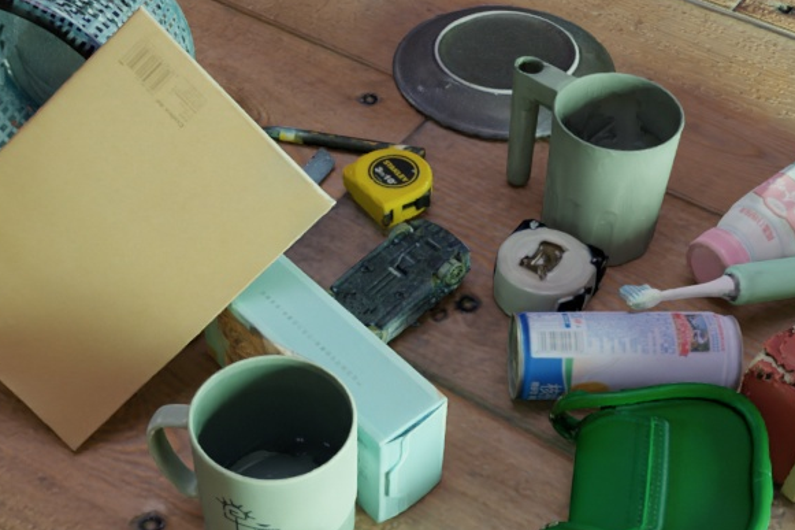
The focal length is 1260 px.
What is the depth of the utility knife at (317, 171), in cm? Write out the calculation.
Edges: (335, 158), (218, 359)
True size across the view ≈ 15.8 cm
Size in the image = √((335 − 218)² + (359 − 158)²) = 233 px
Depth = focal length × true size / size in the image = 1260 × 15.8 / 233 = 85.4 cm
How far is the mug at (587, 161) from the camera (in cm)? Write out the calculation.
Edges: (610, 71), (610, 266)
True size across the view ≈ 13.2 cm
Size in the image = 266 − 71 = 195 px
Depth = focal length × true size / size in the image = 1260 × 13.2 / 195 = 85.3 cm
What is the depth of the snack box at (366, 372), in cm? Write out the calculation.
Edges: (242, 291), (436, 486)
True size across the view ≈ 15.9 cm
Size in the image = √((436 − 242)² + (486 − 291)²) = 275 px
Depth = focal length × true size / size in the image = 1260 × 15.9 / 275 = 72.9 cm
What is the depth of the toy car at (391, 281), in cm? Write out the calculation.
Edges: (358, 321), (451, 233)
True size across the view ≈ 8.2 cm
Size in the image = √((451 − 358)² + (321 − 233)²) = 128 px
Depth = focal length × true size / size in the image = 1260 × 8.2 / 128 = 80.7 cm
